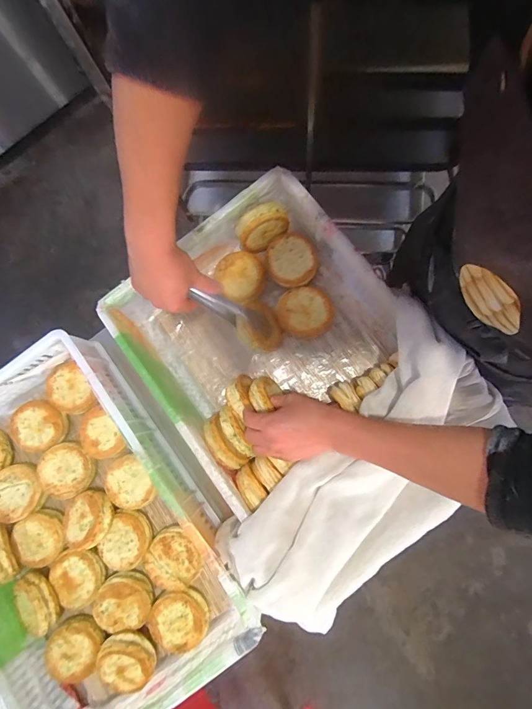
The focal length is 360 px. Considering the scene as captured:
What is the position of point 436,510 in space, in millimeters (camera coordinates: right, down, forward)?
(254, 234, 538)

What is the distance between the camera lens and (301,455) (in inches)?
20.39

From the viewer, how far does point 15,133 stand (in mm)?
1994

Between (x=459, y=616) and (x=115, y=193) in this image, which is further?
(x=115, y=193)

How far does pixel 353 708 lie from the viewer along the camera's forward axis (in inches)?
52.93

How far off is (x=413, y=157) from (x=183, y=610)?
911 mm

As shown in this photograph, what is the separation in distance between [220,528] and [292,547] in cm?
15.4

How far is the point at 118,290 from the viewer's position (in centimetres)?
62.0

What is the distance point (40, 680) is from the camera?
619mm

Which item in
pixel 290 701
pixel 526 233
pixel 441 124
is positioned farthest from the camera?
pixel 290 701

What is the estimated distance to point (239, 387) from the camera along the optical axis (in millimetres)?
611

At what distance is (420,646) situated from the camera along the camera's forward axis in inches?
55.68

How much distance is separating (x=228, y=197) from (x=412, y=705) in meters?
1.919

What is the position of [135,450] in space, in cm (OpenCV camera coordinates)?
(-21.3, 15.7, 58.8)

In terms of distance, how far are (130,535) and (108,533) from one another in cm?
4.1

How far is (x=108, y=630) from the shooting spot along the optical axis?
62.8cm

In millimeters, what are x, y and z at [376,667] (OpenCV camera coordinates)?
(418, 1188, 1371)

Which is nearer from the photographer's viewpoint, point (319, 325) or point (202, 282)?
point (202, 282)

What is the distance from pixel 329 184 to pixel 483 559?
1567mm

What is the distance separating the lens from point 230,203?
2.040ft

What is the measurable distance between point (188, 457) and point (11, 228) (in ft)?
6.074

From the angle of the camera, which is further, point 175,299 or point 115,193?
point 115,193

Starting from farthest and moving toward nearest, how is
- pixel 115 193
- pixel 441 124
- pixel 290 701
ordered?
pixel 115 193, pixel 290 701, pixel 441 124
